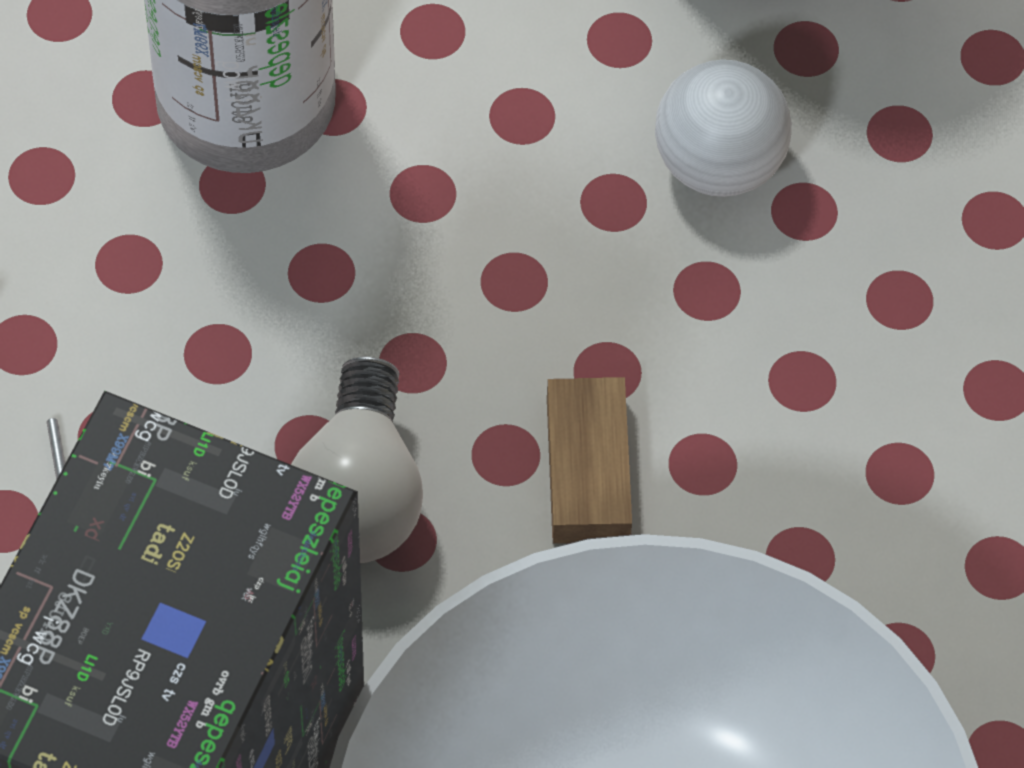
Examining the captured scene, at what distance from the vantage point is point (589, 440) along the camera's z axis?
115.1 cm

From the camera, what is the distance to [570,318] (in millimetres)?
1182

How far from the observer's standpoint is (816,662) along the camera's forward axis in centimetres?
109.6

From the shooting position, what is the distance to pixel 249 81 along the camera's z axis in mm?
1157

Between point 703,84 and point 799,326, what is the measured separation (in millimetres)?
75

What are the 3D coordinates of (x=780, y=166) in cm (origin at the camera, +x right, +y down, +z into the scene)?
(7.9, -6.4, 120.7)

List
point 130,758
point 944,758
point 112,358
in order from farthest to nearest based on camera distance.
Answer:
point 112,358
point 944,758
point 130,758

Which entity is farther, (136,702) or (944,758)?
(944,758)

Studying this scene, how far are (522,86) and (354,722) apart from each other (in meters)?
0.24

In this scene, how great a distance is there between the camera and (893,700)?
1.08 m

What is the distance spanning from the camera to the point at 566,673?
43.61 inches

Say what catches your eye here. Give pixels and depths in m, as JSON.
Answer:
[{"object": "bulb", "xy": [369, 456], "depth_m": 1.119}, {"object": "block", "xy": [588, 459], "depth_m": 1.148}]

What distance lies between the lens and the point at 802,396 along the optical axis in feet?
3.85

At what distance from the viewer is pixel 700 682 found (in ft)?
3.64

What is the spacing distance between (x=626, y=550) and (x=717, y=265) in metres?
0.13

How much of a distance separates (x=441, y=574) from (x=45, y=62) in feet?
0.67

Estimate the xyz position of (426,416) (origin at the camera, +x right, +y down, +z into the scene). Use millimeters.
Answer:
(-24, 9, 1167)

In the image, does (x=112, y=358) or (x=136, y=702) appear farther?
(x=112, y=358)
